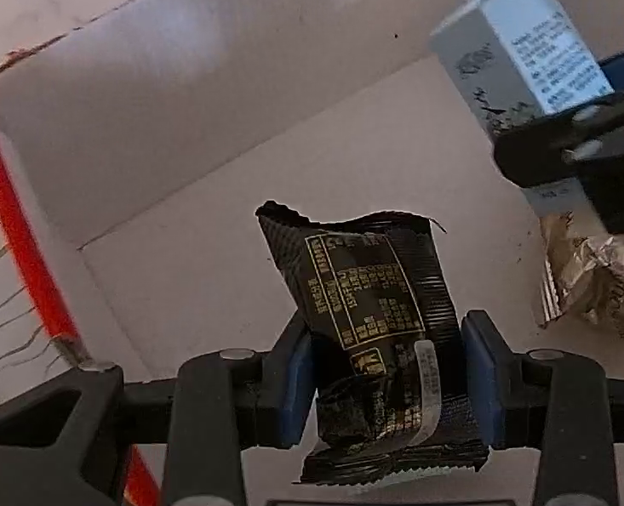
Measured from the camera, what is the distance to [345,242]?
0.465 ft

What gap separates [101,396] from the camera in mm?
90

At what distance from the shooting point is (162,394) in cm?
9.9

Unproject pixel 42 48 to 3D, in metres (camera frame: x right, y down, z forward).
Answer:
(-0.092, -0.065, 0.191)

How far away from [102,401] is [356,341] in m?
0.059

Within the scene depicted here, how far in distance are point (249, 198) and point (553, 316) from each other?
0.471 ft

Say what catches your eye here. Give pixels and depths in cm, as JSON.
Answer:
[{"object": "cardboard box", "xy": [244, 48], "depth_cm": 24.7}, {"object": "black snack packet", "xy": [372, 312], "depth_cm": 13.6}]

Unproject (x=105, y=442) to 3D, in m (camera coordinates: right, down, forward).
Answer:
(-0.030, 0.027, 0.085)

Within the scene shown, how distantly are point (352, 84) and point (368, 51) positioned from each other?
0.020 m

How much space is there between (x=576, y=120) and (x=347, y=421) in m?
0.085

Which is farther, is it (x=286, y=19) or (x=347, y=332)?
(x=286, y=19)

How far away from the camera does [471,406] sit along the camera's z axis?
12.1 cm

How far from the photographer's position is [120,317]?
0.269m

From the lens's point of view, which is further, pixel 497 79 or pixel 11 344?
pixel 11 344

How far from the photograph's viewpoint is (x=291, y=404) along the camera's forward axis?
0.347 ft

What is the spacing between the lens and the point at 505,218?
11.11 inches

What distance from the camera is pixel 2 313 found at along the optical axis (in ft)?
0.900

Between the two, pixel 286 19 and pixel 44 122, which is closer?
pixel 44 122
